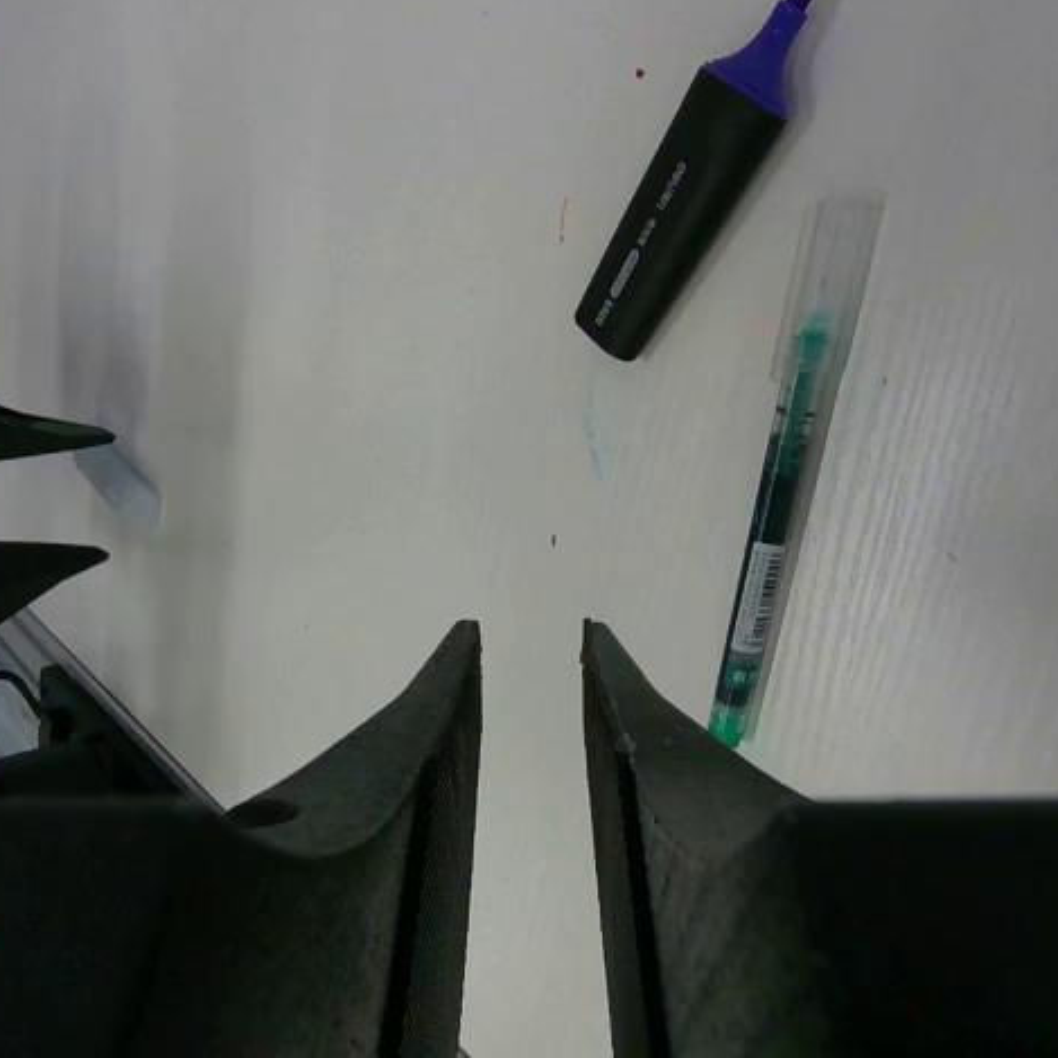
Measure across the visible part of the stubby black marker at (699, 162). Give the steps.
True size: about 2.6 cm
Edge pixels: (660, 142), (746, 187)
Apparent size = sqrt((746 - 660)^2 + (187 - 142)^2) = 97 px
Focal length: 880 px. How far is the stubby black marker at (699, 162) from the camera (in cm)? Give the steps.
Depth = focal length * true size / apparent size = 880 * 2.6 / 97 = 23.6 cm
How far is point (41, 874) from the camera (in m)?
0.033
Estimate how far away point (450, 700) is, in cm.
10.7
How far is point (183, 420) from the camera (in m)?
0.433
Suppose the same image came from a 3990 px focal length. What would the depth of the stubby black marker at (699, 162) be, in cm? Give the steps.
Depth = focal length * true size / apparent size = 3990 * 2.6 / 97 = 106.9 cm
